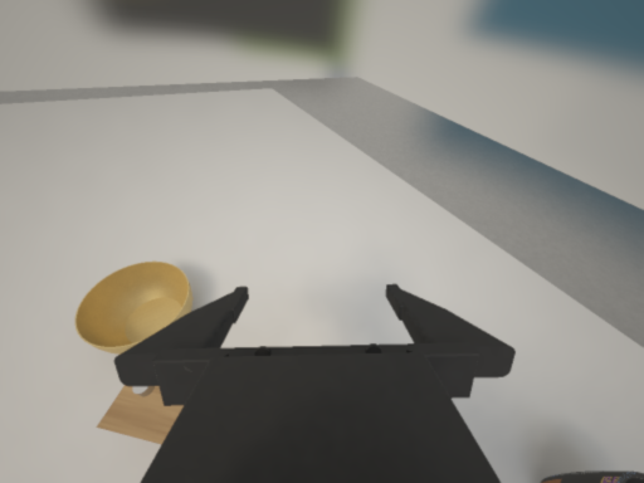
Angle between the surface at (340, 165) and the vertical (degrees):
90
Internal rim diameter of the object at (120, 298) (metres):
0.12
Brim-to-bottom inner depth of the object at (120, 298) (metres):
0.06
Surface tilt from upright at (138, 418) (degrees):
90
